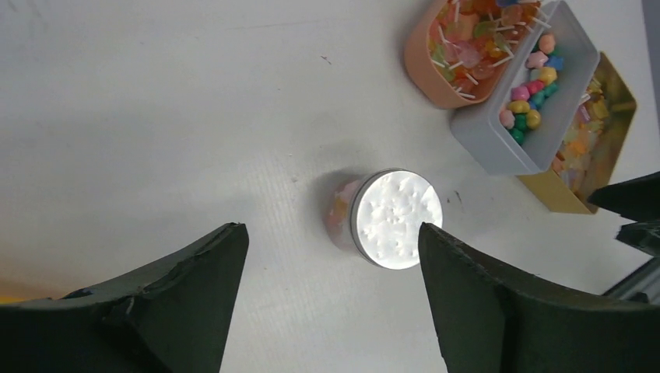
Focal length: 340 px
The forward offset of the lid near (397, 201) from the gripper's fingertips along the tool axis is 9 cm.
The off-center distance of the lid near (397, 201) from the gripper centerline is 5 cm to the right.
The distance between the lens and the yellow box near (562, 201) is 44 cm.
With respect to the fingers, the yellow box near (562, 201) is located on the right.
